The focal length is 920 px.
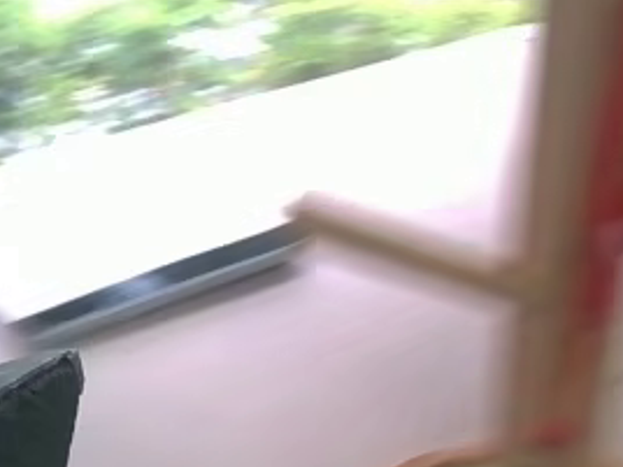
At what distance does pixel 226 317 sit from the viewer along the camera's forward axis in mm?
447

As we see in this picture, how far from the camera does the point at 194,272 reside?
472 mm

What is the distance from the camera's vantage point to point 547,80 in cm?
18.7

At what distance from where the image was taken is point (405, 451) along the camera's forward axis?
0.342 meters

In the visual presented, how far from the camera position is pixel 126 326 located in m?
0.443

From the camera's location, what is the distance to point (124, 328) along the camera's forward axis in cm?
44.1

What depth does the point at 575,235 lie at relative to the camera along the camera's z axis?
195 millimetres

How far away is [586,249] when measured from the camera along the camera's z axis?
0.196 metres

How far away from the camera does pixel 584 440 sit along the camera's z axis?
228mm
